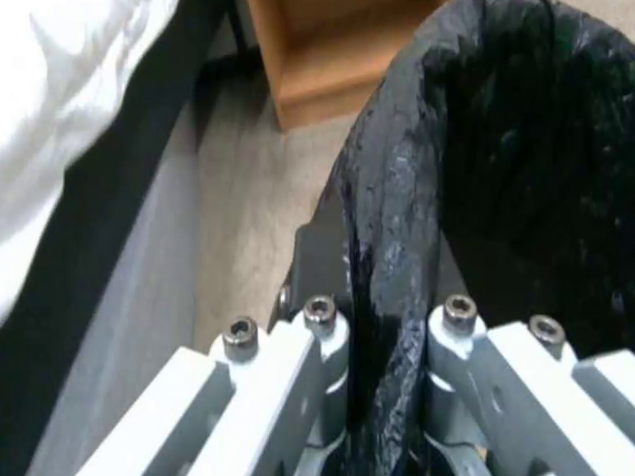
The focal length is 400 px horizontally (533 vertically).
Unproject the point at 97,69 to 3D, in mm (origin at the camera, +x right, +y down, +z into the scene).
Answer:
(-203, -117, 368)

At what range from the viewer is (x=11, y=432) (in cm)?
31.0

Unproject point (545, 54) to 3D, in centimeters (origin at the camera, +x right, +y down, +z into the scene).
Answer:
(9.8, -5.9, 16.7)

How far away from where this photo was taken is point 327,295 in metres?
0.10

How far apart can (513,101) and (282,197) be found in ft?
2.05

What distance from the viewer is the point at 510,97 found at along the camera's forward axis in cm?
17.2

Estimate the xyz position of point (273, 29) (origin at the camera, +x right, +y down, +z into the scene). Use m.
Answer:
(-0.100, -0.352, 0.885)

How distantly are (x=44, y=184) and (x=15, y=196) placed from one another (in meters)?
0.04

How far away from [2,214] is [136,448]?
24.9 cm

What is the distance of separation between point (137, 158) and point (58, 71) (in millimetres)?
208

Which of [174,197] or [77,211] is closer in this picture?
[77,211]

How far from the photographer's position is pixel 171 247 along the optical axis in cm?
59.5

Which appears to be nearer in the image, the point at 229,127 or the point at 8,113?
the point at 8,113

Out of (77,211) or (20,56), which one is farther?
(77,211)

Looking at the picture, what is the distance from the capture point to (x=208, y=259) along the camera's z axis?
2.394 feet

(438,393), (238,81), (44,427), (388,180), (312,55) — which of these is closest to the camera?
(438,393)

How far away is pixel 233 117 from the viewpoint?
1.02 meters

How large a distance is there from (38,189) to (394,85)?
0.926 feet

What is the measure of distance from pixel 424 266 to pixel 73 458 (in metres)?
0.37

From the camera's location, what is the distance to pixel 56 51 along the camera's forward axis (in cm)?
30.4

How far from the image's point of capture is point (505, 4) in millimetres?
154

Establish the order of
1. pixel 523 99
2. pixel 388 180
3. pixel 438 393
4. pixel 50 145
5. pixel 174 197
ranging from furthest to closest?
pixel 174 197 > pixel 50 145 > pixel 523 99 > pixel 388 180 > pixel 438 393

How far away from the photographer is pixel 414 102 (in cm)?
12.3
